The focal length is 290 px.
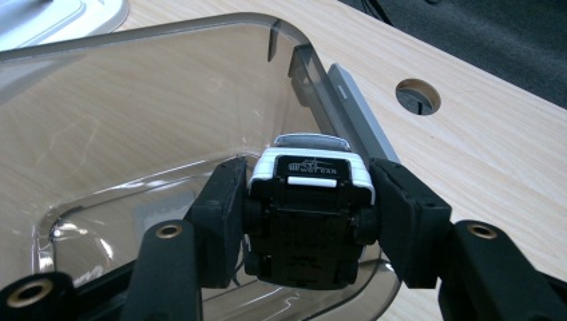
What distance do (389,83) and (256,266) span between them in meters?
0.284

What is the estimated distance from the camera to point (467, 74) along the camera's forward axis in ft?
1.090

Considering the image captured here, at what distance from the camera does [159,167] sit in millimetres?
256

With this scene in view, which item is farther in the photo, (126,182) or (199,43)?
(126,182)

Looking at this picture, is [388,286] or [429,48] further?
[429,48]

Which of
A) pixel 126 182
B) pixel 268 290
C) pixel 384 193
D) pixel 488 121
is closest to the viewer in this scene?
pixel 384 193

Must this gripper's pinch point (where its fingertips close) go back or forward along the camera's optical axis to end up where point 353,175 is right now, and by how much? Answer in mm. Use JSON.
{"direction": "back", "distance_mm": 26}

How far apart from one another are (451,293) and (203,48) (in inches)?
6.37

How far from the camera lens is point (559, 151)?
0.958ft

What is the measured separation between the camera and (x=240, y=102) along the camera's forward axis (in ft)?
0.700

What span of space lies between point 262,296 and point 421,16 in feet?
4.989

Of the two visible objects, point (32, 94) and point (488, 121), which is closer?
point (32, 94)

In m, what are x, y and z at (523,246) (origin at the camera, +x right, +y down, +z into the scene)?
(0.205, 0.074, 0.246)

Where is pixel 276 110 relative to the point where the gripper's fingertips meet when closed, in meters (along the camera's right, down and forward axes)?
(-0.014, -0.043, 0.100)

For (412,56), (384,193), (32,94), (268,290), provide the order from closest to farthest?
(384,193) < (32,94) < (268,290) < (412,56)

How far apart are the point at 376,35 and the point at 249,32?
245 millimetres

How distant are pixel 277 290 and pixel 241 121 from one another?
0.135 m

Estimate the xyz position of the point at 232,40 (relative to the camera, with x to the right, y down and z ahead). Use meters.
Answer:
(-0.029, -0.068, 0.165)

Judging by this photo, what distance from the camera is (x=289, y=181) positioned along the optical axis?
0.277 ft

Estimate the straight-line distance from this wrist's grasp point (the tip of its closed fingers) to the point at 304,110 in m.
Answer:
0.071

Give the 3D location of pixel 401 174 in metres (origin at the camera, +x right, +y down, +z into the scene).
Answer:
(0.035, 0.004, 0.085)

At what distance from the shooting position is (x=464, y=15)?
137.1cm

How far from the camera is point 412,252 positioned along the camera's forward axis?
0.231 ft

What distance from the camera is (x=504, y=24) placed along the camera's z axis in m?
1.362

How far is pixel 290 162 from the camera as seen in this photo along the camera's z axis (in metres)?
0.091

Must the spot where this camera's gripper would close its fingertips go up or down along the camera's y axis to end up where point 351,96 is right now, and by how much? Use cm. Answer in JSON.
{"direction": "up", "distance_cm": 4.2}

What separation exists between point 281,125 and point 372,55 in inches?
7.09
